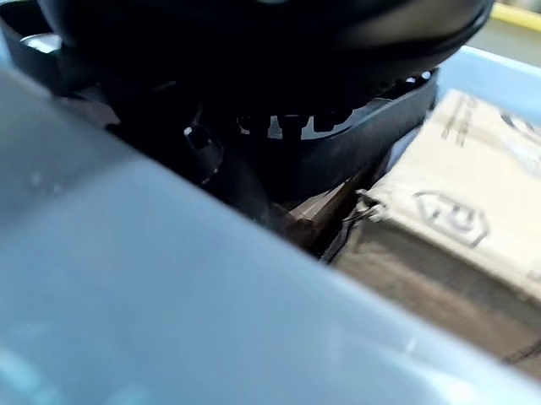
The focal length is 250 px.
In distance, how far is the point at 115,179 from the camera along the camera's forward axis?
0.05 meters

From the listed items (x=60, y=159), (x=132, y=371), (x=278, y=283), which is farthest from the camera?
(x=278, y=283)

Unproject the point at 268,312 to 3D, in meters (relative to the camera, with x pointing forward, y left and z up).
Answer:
(0.072, 0.000, -0.030)

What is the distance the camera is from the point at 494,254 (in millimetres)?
66

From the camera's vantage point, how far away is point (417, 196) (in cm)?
8.0

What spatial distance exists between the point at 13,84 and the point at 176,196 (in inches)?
2.59

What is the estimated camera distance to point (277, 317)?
0.07 meters

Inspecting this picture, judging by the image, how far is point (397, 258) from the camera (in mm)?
72

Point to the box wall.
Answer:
(170, 295)

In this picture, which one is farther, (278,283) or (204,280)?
(278,283)

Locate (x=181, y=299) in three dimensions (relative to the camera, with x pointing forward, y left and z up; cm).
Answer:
(4.0, 1.4, -1.4)

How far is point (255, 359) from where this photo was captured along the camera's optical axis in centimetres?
6.5

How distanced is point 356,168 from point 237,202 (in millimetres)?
54

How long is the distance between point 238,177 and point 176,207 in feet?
0.09

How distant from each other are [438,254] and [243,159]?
6.1 cm

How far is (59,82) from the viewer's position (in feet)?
0.27

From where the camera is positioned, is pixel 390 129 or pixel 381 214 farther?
pixel 390 129

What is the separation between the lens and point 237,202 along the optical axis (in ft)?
0.23
